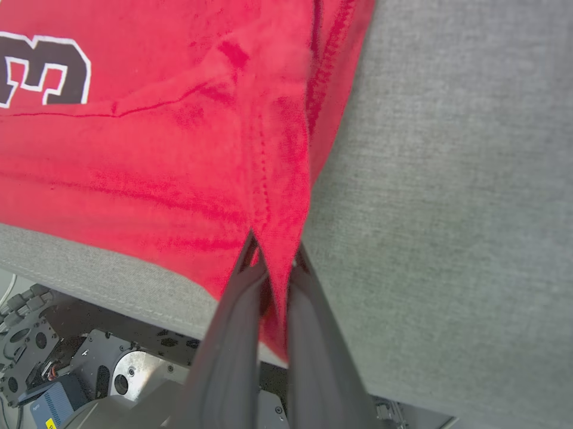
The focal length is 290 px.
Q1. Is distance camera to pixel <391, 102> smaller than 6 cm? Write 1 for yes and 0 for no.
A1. 0

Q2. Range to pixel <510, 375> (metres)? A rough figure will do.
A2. 0.10 m.

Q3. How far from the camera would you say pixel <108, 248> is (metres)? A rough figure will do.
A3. 0.15 m.

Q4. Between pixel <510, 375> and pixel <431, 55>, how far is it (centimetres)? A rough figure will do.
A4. 12 cm.

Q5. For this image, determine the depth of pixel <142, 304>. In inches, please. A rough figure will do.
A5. 6 in.

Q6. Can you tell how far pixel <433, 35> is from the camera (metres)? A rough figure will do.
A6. 0.10 m.

